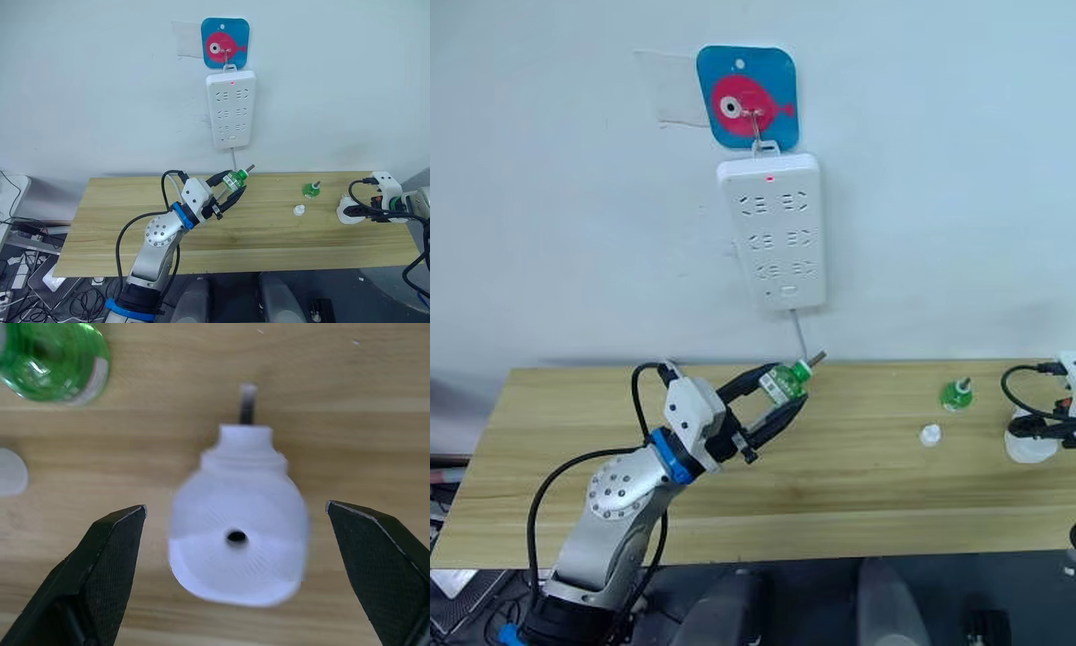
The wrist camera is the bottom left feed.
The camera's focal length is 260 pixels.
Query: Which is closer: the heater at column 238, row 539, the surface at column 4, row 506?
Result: The heater at column 238, row 539.
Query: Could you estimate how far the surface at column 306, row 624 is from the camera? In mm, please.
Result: Approx. 151mm.
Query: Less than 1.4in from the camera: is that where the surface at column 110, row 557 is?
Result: No.
